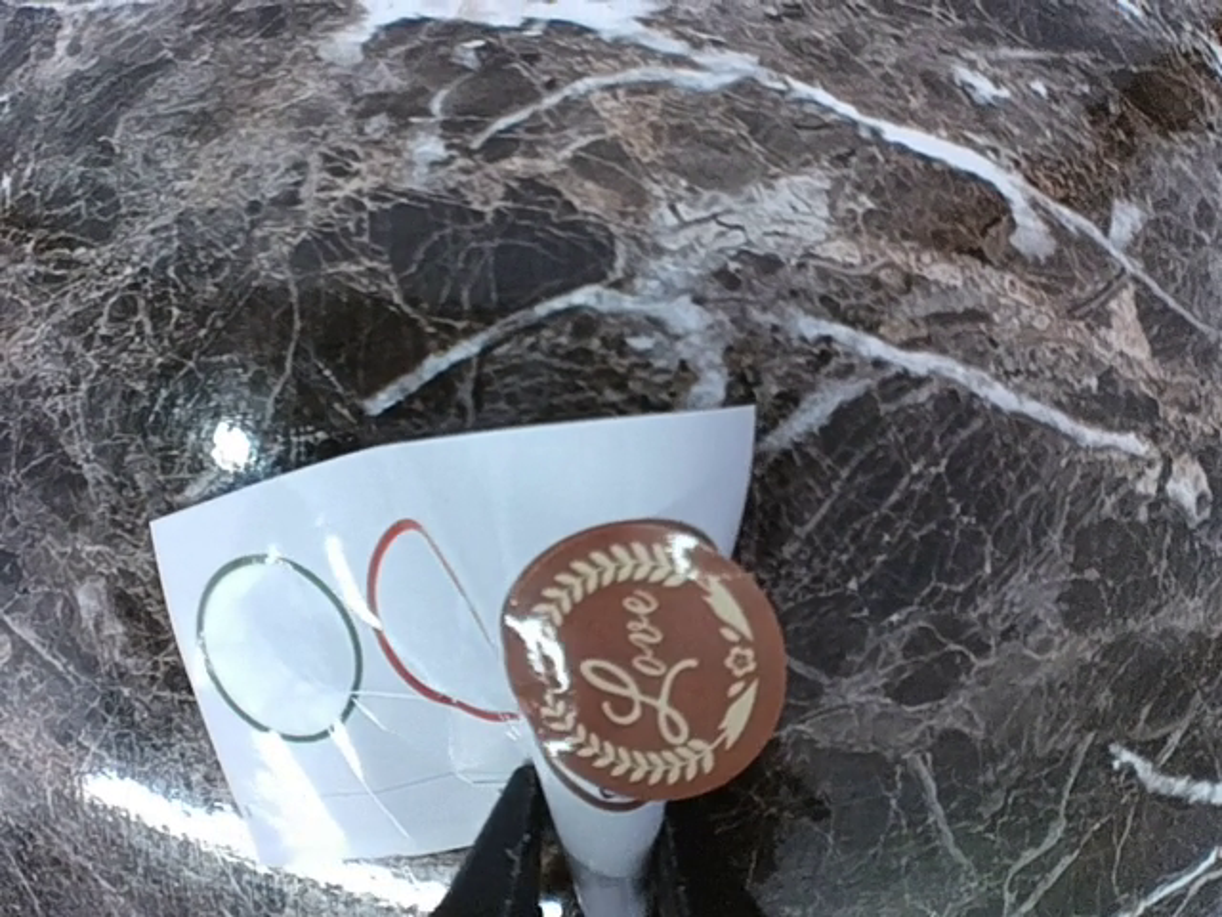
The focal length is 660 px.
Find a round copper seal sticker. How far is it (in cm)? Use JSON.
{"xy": [642, 640], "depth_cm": 6.1}
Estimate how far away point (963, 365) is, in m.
0.098
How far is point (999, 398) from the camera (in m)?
0.097
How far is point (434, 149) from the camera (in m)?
0.101
